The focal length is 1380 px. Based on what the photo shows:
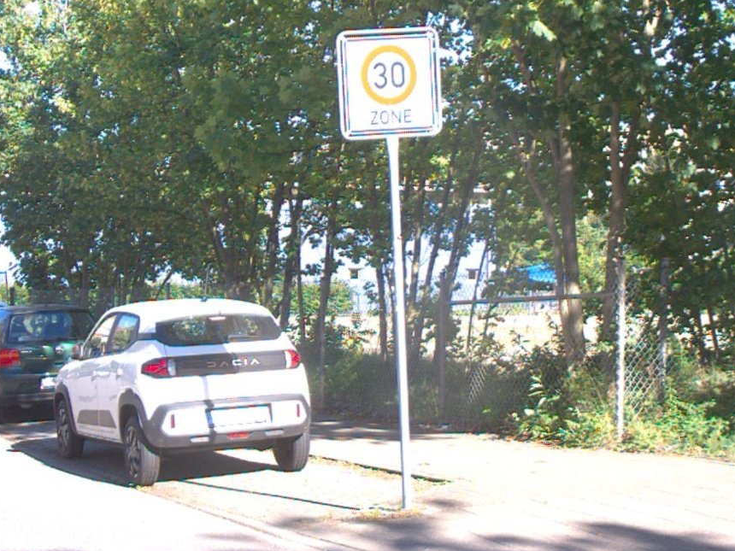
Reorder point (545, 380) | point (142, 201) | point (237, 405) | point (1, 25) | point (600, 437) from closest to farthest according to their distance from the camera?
point (237, 405)
point (600, 437)
point (545, 380)
point (142, 201)
point (1, 25)

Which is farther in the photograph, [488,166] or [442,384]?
[488,166]

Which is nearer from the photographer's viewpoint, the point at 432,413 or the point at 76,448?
the point at 76,448

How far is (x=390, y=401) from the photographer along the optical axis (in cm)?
1670

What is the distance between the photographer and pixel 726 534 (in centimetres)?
832

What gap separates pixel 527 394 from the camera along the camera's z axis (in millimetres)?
13781

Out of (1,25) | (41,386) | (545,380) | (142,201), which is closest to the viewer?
(545,380)

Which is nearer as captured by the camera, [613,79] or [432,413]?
[613,79]

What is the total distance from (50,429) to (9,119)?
43.8ft

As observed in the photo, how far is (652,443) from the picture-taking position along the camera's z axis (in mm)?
11722

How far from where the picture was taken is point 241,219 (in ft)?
73.2

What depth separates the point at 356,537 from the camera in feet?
28.1

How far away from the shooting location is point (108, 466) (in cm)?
1293

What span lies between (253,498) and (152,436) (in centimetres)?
137

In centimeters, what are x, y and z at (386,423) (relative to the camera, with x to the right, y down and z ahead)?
(20, 155, 1516)

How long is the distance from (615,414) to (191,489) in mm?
3773

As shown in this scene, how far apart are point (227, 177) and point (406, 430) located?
21.6 feet

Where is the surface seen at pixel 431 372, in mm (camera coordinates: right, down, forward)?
(803, 1177, 17619)

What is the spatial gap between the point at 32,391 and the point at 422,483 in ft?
25.5

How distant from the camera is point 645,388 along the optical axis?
12.4 meters

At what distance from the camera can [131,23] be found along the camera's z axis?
71.3ft

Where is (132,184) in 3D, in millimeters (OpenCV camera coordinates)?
(-4071, -1505, 23737)

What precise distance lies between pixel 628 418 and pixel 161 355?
4.11m
